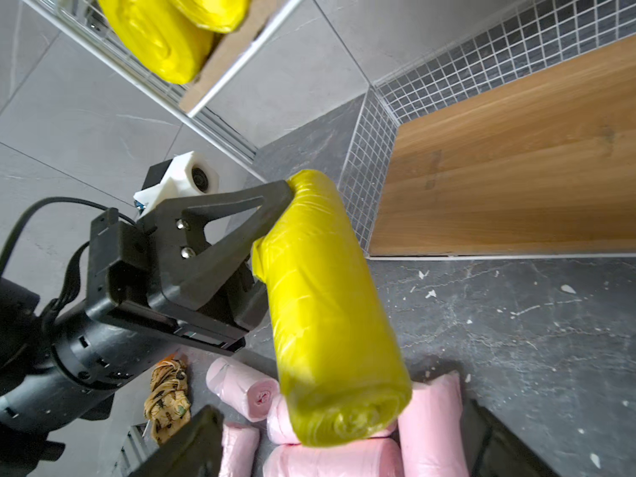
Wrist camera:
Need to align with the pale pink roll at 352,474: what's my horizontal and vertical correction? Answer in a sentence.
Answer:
Shift 0.3 centimetres to the right and 16.6 centimetres down.
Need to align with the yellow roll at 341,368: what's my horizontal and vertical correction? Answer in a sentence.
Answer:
Shift 0.3 centimetres to the left and 0.8 centimetres up.
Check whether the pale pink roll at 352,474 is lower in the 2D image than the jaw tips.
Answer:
Yes.
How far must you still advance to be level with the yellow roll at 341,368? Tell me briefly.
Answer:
Still 1.2 centimetres.
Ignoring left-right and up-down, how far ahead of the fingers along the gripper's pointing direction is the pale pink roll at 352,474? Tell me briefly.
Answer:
7.1 centimetres or so.
